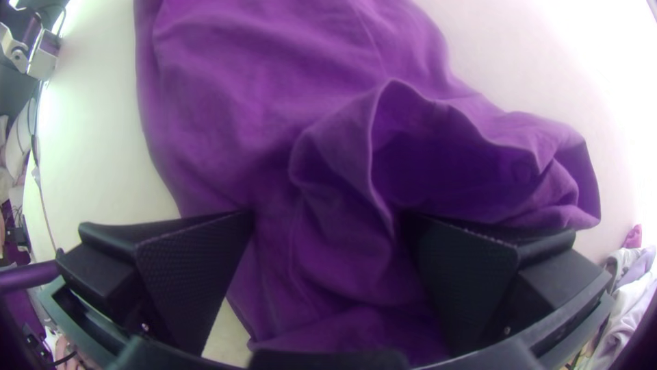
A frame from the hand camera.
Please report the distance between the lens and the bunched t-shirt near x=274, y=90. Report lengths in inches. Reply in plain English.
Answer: Measured from the camera, the bunched t-shirt near x=274, y=90 is 3.5 in away.
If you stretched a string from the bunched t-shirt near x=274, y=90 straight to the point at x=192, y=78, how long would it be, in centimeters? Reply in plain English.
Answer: The direct distance between the bunched t-shirt near x=274, y=90 and the point at x=192, y=78 works out to 4.1 cm.
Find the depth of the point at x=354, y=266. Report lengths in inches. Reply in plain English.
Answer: The range from the camera to the point at x=354, y=266 is 3.2 in.
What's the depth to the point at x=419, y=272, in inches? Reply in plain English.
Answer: The distance between the lens and the point at x=419, y=272 is 3.2 in.
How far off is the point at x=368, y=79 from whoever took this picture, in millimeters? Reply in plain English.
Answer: The point at x=368, y=79 lies at roughly 88 mm from the camera.
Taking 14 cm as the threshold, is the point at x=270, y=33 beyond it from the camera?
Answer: no
